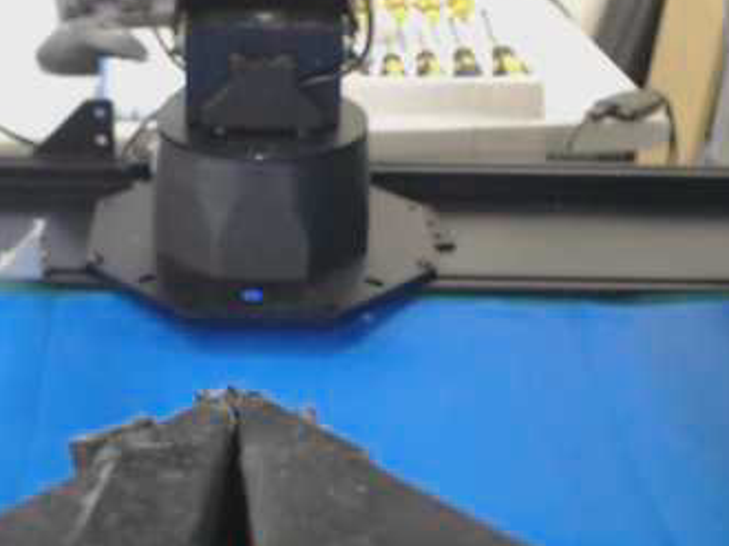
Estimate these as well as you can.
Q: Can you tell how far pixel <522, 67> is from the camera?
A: about 129.0 cm
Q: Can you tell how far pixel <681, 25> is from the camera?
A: about 309.3 cm
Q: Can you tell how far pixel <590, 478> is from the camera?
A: about 67.6 cm
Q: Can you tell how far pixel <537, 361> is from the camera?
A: about 77.3 cm
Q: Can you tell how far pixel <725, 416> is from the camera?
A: about 73.3 cm
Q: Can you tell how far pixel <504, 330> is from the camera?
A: about 80.1 cm
